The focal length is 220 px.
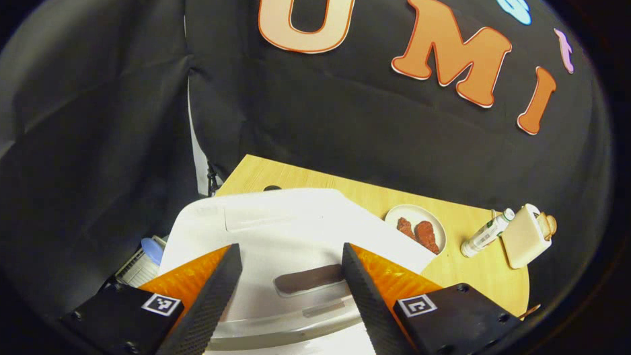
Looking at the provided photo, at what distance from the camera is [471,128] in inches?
20.25

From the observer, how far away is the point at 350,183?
0.642 metres

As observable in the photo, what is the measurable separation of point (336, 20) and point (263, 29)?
0.679ft

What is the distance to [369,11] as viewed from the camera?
1.209 ft

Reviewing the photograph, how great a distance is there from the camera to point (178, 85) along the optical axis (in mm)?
564

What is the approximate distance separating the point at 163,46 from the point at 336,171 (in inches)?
30.12

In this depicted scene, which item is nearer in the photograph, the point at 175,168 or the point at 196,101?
the point at 196,101

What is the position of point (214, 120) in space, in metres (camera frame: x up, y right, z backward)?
(0.239, -0.374, -0.715)

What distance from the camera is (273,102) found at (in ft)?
2.036

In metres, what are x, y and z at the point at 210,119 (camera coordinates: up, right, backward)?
(0.246, -0.391, -0.711)

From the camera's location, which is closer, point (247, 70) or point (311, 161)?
point (247, 70)

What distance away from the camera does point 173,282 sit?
8.6cm

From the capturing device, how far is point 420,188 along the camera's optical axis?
2.346ft

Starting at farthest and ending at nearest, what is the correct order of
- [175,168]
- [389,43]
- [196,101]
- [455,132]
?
1. [175,168]
2. [196,101]
3. [455,132]
4. [389,43]

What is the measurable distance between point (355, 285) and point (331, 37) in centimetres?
58.3

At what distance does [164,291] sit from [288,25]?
63.6 cm

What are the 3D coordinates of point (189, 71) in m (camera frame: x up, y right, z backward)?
(0.418, -0.435, -0.570)

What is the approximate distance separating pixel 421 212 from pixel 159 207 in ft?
3.122

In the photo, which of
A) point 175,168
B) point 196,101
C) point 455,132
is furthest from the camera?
point 175,168

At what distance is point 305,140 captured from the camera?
2.286ft

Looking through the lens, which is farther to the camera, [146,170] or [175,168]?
[175,168]

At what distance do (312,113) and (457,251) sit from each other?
62.8 centimetres

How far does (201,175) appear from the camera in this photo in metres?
0.979
